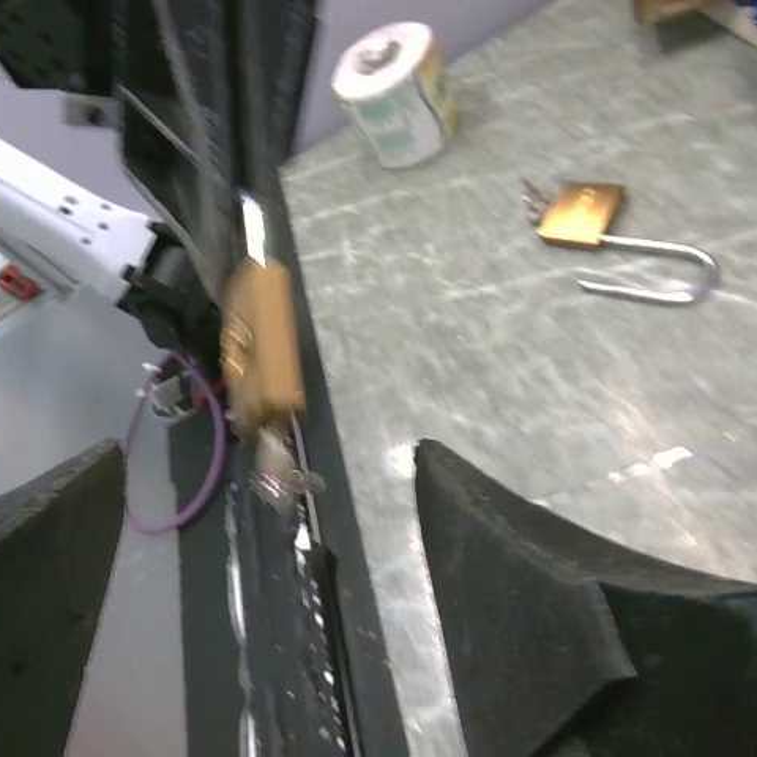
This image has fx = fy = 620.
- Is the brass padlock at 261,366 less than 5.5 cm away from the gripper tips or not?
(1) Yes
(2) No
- 1
